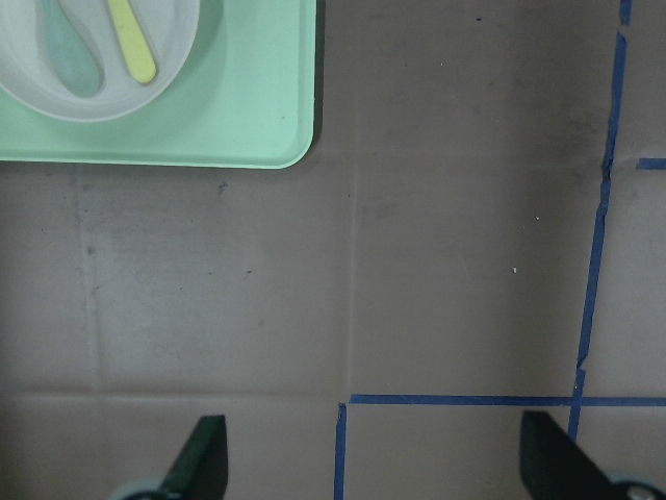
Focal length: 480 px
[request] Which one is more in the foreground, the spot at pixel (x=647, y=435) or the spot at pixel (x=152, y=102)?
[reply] I'd say the spot at pixel (x=152, y=102).
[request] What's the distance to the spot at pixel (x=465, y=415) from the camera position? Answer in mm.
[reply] It's 481 millimeters away.
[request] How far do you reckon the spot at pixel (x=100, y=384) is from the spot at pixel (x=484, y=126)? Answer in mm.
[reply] It comes to 438 millimeters.
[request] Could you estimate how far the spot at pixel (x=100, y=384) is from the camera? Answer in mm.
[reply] It's 472 millimeters away.
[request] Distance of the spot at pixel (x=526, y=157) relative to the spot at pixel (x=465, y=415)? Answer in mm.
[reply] It's about 255 millimeters.
